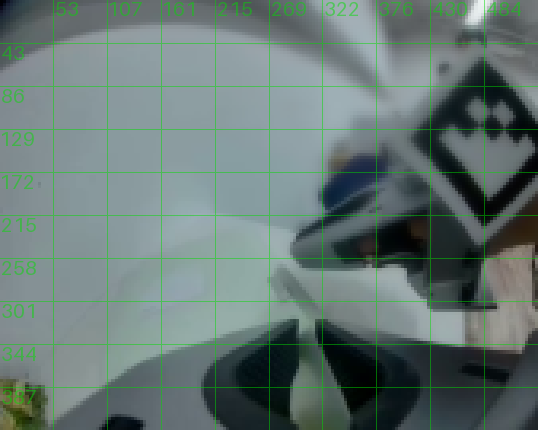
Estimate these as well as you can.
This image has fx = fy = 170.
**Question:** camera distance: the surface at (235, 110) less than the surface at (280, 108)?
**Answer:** yes

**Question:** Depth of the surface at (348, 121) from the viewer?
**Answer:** It's about 47.7 inches away.

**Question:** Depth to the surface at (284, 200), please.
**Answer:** It's 30.6 inches away.

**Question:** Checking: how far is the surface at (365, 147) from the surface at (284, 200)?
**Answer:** The distance is about 24.3 inches.

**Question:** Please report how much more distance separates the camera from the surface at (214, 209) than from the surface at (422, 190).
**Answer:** I'd say 18.3 inches.

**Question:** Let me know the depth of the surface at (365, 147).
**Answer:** About 34.5 inches.

